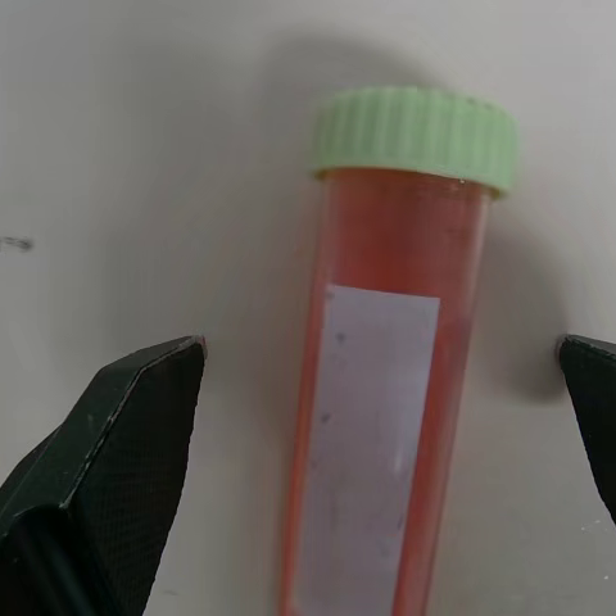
Q1. What's the end-to-end length of the pale green cap?
A) 1.8 cm B) 13.2 cm C) 6.9 cm D) 3.6 cm
A1. D

Q2. the pale green cap, width
A2. 1.2 cm.

